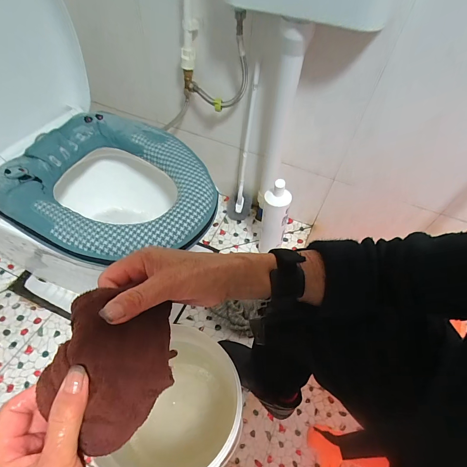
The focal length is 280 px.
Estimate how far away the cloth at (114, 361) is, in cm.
23.0
